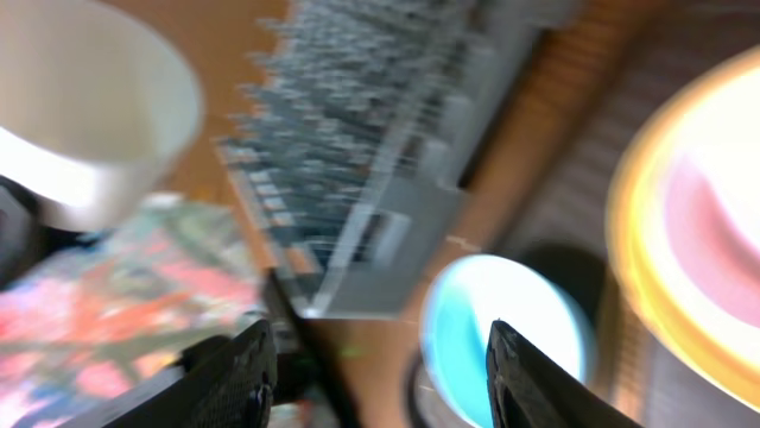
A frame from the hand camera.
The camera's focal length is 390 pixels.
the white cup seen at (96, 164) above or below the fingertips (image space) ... Above.
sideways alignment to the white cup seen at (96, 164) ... Left by 158mm.
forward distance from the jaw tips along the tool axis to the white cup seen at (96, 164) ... 133mm.
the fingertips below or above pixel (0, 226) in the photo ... Below.
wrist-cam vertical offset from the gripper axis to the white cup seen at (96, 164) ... Up by 6mm.
